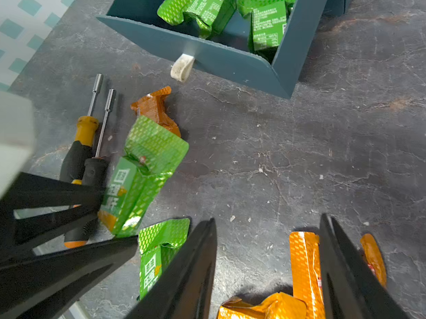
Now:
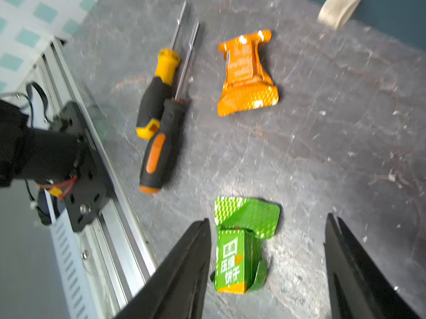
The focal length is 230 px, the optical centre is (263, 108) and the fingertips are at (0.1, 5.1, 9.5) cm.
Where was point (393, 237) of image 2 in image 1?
[266, 211]
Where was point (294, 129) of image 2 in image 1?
[195, 155]
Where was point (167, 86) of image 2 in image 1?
[88, 148]
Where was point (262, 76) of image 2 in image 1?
[166, 122]
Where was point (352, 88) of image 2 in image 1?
[231, 115]
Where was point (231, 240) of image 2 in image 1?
[151, 258]
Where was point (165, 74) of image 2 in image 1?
[84, 138]
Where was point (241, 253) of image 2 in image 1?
[159, 264]
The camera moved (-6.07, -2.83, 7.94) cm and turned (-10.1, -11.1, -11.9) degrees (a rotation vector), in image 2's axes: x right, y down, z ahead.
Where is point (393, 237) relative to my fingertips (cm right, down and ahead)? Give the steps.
In image 1: (266, 211)
Lens distortion: small
With the camera's turn undone = (266, 211) rotated by (10.1, 11.1, 11.9) degrees = (293, 170)
Shift in x = 293 − 393 = -100 px
Pixels from centre = 293 − 263 = 30 px
Depth = (focal length × move right − pixels from centre × move ahead) / shift = (230 × (-6.07) − 30 × 7.94) / (-100) = (-1396.1 − 238.2) / (-100) = -1634.3 / (-100) = 16.3 cm
Right of the camera ≈ 9.2 cm
Down from the camera ≈ 8.5 cm
From the fingertips = (right, down, depth) − fingertips = (9.2, 8.5, 16.3) − (0.1, 5.1, 9.5) = (9.1, 3.4, 6.8) cm
Is that point where the fingertips would close? no
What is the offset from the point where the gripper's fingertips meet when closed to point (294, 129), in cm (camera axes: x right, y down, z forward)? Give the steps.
In image 1: (195, 155)
Lens distortion: small
With the camera's turn undone = (195, 155) rotated by (10.1, 11.1, 11.9) degrees = (238, 103)
Shift in x = 238 − 294 = -56 px
Pixels from centre = 238 − 263 = -25 px
Depth = (focal length × move right − pixels from centre × move ahead) / shift = (230 × (-6.07) − (-25) × 7.94) / (-56) = (-1396.1 − (-198.5)) / (-56) = -1197.6 / (-56) = 21.4 cm
Right of the camera ≈ 2.9 cm
Down from the camera ≈ 1.8 cm
From the fingertips = (right, down, depth) − fingertips = (2.9, 1.8, 21.4) − (0.1, 5.1, 9.5) = (2.8, -3.3, 11.9) cm
Is that point where the fingertips would close? no
